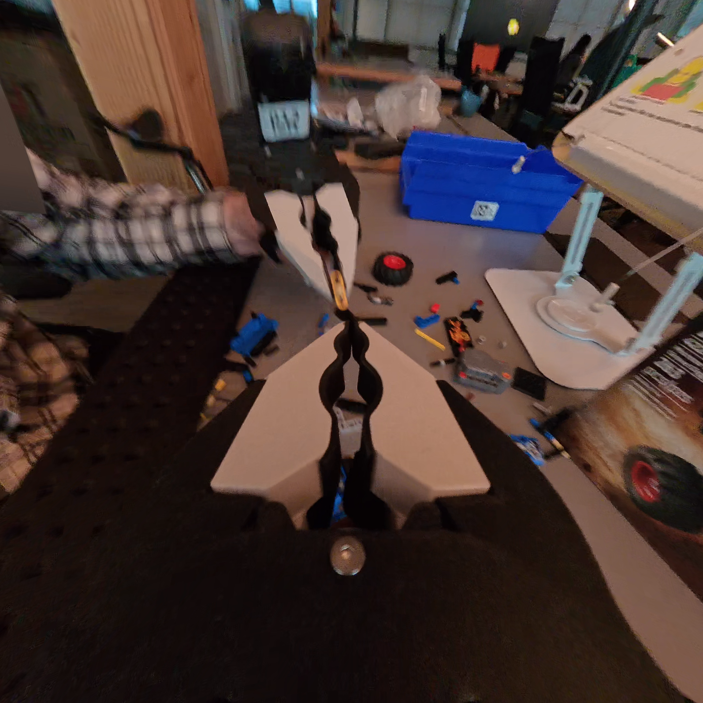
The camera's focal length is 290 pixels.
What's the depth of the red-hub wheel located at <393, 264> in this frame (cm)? 42.3cm
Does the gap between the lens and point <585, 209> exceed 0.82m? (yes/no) No
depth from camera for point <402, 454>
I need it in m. 0.071m
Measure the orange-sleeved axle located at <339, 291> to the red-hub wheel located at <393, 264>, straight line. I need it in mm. 252mm
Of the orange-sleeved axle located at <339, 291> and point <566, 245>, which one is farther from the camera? Point <566, 245>
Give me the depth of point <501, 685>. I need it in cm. 3.7cm
